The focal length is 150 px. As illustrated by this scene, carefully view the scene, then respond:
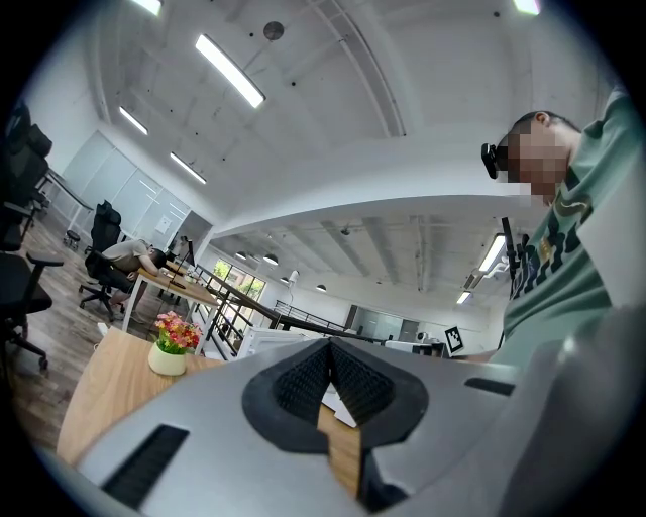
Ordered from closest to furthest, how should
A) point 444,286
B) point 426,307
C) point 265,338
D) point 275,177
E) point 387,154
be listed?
point 265,338, point 387,154, point 275,177, point 444,286, point 426,307

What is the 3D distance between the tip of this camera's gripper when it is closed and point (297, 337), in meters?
0.696

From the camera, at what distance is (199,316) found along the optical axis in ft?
7.492

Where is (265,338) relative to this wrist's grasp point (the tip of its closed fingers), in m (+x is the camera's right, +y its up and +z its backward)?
(-0.228, -0.224, -0.402)

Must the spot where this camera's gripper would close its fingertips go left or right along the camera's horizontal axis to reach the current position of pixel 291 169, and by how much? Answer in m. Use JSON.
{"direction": "left", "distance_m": 0.755}

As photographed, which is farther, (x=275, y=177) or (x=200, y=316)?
(x=275, y=177)

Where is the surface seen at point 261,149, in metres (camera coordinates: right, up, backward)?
(-1.370, 2.458, -2.706)

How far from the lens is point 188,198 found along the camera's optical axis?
11.264ft

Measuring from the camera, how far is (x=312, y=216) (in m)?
1.785

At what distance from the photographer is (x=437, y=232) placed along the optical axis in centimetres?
283.2

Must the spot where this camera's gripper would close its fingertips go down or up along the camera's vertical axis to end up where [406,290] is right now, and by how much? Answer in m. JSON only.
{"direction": "down", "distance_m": 1.058}

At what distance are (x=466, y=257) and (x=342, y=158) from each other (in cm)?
362.1

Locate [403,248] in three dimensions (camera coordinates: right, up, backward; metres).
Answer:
(2.161, 0.415, -3.976)

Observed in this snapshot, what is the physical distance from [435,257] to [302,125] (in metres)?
4.251

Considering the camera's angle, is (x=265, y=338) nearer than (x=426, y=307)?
Yes

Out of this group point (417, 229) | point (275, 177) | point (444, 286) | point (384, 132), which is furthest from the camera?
point (444, 286)

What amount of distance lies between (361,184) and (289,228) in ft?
12.414

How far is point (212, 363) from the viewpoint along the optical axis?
50.1cm

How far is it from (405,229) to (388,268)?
202.6 cm

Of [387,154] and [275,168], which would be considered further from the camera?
[275,168]

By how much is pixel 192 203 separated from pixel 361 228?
5049 millimetres

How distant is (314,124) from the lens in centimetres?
195.6

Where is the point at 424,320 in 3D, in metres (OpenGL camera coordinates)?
(3.757, -2.164, -5.031)

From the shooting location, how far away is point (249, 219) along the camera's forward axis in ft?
9.308

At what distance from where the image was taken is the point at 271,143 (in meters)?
2.521

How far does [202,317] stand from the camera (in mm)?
2248

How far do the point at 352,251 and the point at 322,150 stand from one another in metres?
3.410
